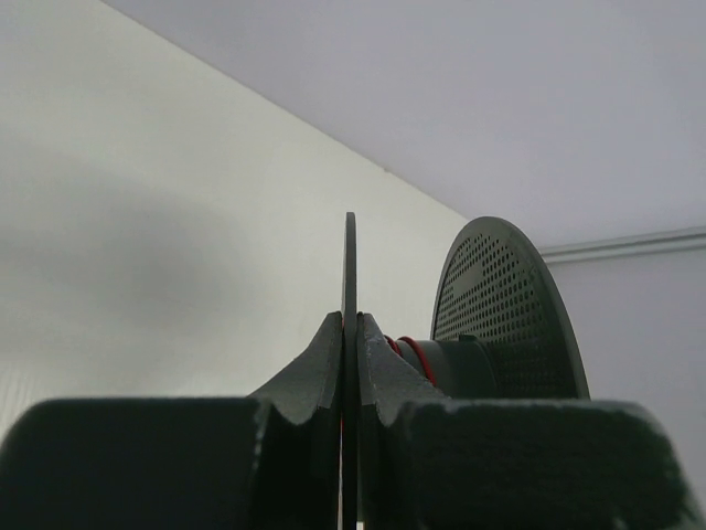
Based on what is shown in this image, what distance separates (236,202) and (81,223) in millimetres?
152

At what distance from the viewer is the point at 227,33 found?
0.422 metres

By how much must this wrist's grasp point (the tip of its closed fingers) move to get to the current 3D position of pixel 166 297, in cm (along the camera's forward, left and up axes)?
(26.1, 17.9, -0.7)

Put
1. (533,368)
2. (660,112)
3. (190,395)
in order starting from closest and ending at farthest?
(533,368) → (190,395) → (660,112)

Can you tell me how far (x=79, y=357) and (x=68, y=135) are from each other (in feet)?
0.621

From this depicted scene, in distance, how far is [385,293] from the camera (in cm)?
61.8

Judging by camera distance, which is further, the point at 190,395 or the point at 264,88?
the point at 264,88

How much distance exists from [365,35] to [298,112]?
0.153 meters

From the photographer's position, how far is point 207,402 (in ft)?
0.110

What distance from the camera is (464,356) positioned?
0.183 metres

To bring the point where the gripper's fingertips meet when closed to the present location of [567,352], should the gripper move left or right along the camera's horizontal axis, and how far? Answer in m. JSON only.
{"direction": "right", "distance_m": 0.065}

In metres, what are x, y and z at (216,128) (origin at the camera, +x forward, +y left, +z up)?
(0.463, 0.150, 0.154)

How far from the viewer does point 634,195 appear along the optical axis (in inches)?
24.42

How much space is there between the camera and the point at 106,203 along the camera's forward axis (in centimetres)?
38.3

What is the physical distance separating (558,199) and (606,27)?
1.090 ft

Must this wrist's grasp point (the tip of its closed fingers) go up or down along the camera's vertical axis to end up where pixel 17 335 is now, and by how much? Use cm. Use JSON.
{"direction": "down", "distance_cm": 3.2}

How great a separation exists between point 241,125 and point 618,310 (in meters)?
0.724

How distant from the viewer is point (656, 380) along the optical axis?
28.32 inches

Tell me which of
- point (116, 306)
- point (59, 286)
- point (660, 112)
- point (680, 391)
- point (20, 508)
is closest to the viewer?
point (20, 508)

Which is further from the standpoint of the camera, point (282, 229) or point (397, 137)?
point (397, 137)

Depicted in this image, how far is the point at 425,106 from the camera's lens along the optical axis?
0.489 m

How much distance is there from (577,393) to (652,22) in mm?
376

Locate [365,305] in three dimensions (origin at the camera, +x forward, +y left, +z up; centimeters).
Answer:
(58.9, -1.3, -4.5)

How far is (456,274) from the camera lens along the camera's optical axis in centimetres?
22.2

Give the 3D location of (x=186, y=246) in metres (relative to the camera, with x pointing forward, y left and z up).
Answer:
(0.429, 0.168, 0.025)

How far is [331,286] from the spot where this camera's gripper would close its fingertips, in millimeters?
404

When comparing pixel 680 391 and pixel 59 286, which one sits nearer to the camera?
pixel 59 286
